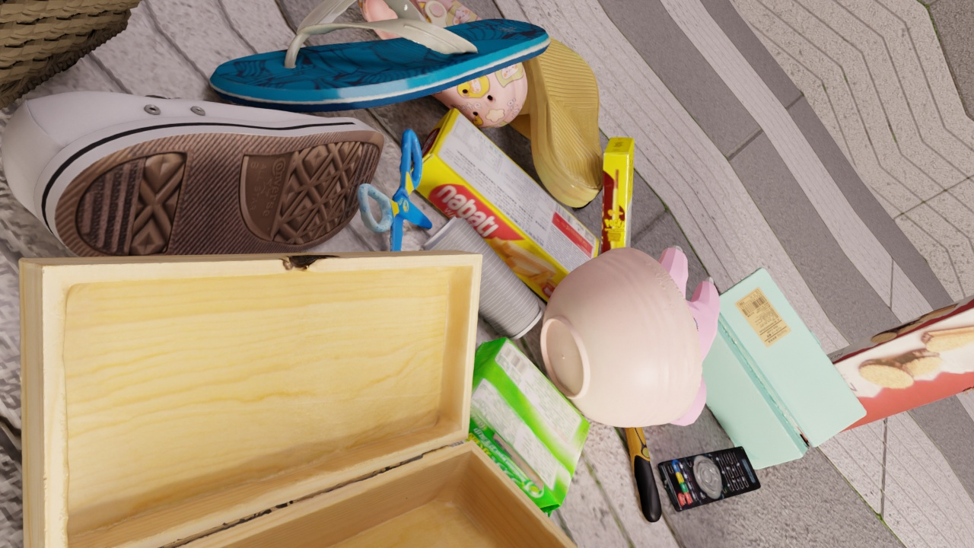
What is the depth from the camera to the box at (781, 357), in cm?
73.3
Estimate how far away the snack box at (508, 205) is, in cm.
65.0
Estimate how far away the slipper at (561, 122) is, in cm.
76.6
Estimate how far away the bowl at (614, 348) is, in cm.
56.2
